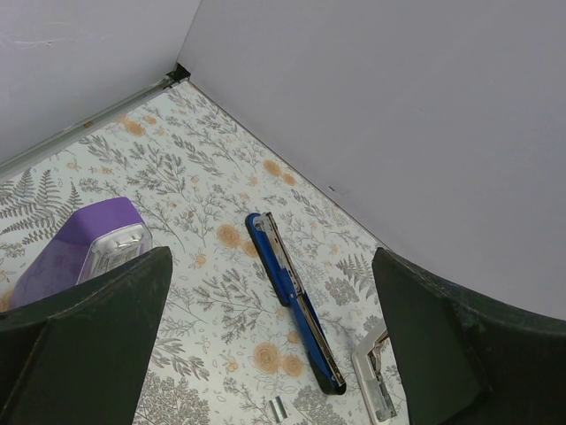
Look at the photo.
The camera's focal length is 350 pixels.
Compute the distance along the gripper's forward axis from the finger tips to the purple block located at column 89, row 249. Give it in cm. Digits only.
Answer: 3.6
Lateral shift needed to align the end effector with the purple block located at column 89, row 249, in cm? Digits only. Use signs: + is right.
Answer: -11.3
